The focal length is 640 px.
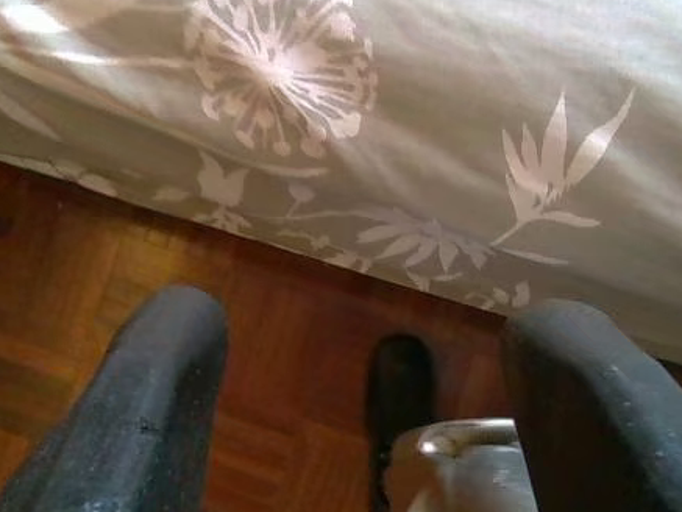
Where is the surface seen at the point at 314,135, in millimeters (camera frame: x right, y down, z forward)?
(-13, -55, 292)

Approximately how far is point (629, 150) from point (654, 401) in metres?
0.22

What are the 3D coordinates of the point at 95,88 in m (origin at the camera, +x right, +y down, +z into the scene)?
(-0.117, -0.080, 0.299)

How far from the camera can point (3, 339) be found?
696mm

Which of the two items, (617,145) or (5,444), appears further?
(5,444)

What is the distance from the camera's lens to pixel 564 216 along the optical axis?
0.29 m

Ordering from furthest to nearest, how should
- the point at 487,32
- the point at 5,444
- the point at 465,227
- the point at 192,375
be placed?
the point at 5,444 > the point at 465,227 > the point at 487,32 > the point at 192,375

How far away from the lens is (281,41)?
0.911 feet

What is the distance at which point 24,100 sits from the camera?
0.31 metres

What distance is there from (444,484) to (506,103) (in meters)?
0.19

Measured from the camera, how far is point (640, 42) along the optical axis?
0.847 feet

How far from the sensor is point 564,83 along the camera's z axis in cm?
26.3

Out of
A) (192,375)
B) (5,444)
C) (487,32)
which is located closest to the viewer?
(192,375)

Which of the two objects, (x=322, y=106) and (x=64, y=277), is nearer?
(x=322, y=106)

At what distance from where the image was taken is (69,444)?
2.38 inches

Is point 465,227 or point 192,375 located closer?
point 192,375

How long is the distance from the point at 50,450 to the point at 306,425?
2.101 ft

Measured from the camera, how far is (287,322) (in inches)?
27.06

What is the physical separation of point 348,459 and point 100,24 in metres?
0.52

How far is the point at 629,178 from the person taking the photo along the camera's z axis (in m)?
0.27

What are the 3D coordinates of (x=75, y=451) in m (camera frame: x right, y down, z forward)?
(-0.026, 0.019, 0.059)

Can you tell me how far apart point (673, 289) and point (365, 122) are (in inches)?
6.69
